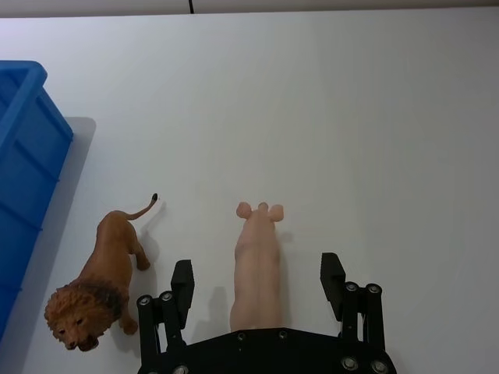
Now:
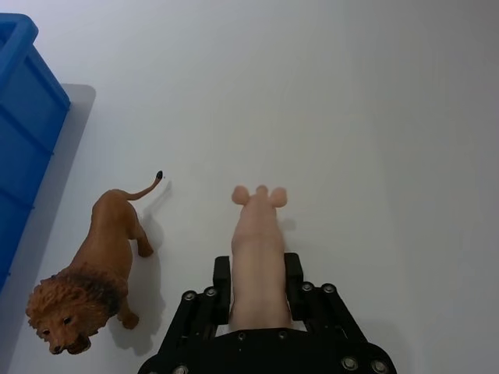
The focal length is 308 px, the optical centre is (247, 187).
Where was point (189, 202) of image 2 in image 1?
[182, 220]
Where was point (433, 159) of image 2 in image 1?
[396, 175]
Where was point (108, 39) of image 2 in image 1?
[107, 75]
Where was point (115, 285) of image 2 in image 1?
[119, 292]
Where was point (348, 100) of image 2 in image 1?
[321, 125]
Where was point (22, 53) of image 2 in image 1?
[34, 94]
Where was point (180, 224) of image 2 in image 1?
[174, 240]
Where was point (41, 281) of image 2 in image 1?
[57, 289]
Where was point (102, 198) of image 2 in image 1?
[105, 218]
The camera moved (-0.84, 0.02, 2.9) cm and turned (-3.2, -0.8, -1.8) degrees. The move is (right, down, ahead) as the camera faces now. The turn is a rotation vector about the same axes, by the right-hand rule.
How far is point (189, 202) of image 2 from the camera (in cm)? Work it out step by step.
Same point in image 1: (182, 220)
Lens distortion: small
Without the rotation = (182, 220) rotated by (3.2, 0.8, 1.8) degrees = (186, 201)
Shift in x = 186 − 189 = -3 px, too small to triangulate
Depth by eye ≈ 22.0 cm
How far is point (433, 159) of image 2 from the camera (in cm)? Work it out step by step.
Same point in image 1: (396, 175)
Lens distortion: small
Without the rotation = (396, 175) rotated by (3.2, 0.8, 1.8) degrees = (402, 162)
Shift in x = 402 − 433 = -31 px
Pixels from centre = 402 − 247 = 155 px
Depth = (focal length × move right − pixels from centre × move ahead) ÷ shift = (308 × (-0.84) − 155 × 2.9) ÷ (-31) = (-258.72 − 449.5) ÷ (-31) = -708.22 ÷ (-31) = 22.8 cm
